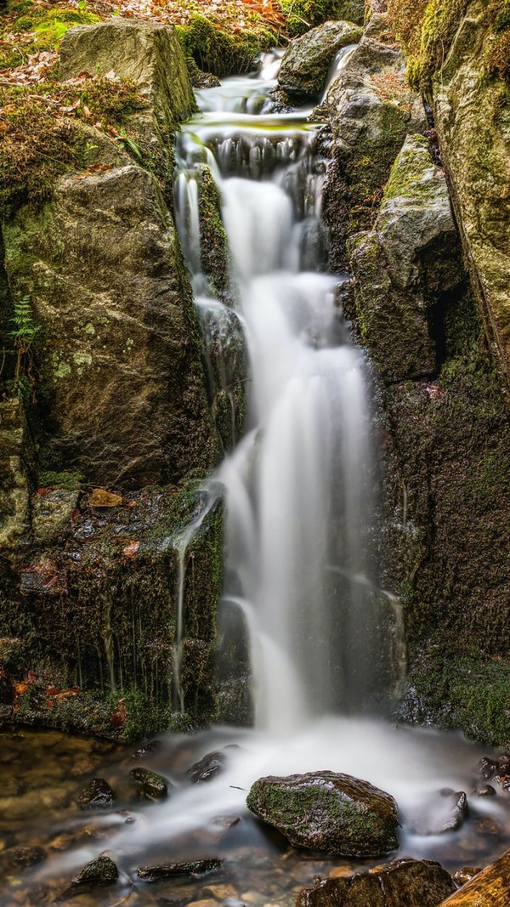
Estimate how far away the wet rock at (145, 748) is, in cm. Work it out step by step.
Endpoints: (132, 756), (161, 744)
Actual size: about 20.4 cm
Size in pixels = sqrt((161 - 132)^2 + (756 - 744)^2) = 31 px
Focal length: about 600 px
Depth = focal length * actual size / size in pixels = 600 * 20.4 / 31 = 394.8 cm
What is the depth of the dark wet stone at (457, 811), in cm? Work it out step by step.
Endpoints: (463, 791), (451, 831)
Actual size: about 22.4 cm
Size in pixels = sqrt((463 - 451)^2 + (831 - 791)^2) = 42 px
Depth = focal length * actual size / size in pixels = 600 * 22.4 / 42 = 320.0 cm
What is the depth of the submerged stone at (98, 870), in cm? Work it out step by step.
Endpoints: (72, 880), (118, 877)
Actual size: about 21.5 cm
Size in pixels = sqrt((118 - 72)^2 + (880 - 877)^2) = 46 px
Depth = focal length * actual size / size in pixels = 600 * 21.5 / 46 = 280.4 cm
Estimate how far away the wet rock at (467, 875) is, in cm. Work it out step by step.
Endpoints: (455, 883), (479, 867)
Actual size: about 13.4 cm
Size in pixels = sqrt((479 - 455)^2 + (883 - 867)^2) = 29 px
Depth = focal length * actual size / size in pixels = 600 * 13.4 / 29 = 277.2 cm
